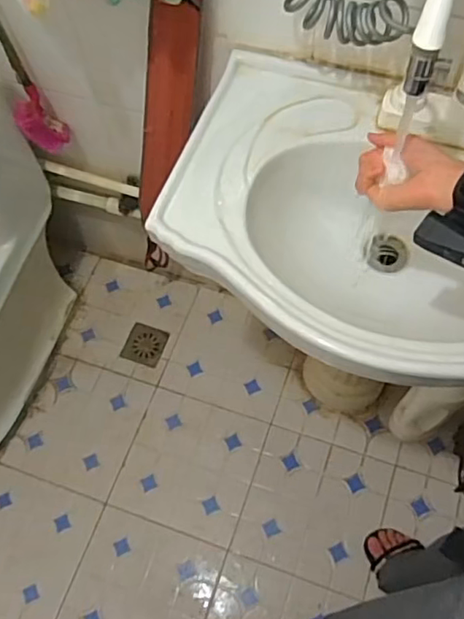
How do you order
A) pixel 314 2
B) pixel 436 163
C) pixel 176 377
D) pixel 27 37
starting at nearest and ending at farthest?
pixel 436 163 → pixel 314 2 → pixel 27 37 → pixel 176 377

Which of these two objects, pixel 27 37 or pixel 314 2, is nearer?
pixel 314 2

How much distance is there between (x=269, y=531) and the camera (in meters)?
1.293

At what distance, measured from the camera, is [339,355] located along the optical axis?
25.21 inches

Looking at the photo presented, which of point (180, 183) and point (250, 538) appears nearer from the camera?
point (180, 183)

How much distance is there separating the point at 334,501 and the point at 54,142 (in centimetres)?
97.9

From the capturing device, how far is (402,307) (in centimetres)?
76.7

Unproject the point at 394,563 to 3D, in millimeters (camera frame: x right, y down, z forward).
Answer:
(340, 531, 1203)

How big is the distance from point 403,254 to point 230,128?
0.314 metres

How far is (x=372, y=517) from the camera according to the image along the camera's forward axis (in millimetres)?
1295

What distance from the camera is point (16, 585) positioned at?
128.1 cm

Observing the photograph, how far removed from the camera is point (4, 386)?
4.837 feet

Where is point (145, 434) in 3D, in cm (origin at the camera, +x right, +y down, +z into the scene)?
(-20.9, 30.5, 140.3)

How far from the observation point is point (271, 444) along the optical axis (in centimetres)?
138.1

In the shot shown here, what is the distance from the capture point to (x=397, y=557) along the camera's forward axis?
121.0cm

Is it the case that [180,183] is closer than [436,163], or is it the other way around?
[436,163]

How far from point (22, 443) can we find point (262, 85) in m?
1.039

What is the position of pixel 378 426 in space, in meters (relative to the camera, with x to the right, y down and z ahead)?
(0.350, 0.280, 1.379)

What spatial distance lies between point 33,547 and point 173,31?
1.122 meters

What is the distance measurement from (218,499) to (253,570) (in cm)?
16.8

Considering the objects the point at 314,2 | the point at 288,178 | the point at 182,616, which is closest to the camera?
the point at 314,2

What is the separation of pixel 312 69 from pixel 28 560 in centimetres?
117.9

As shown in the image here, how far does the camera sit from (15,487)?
1.386 metres
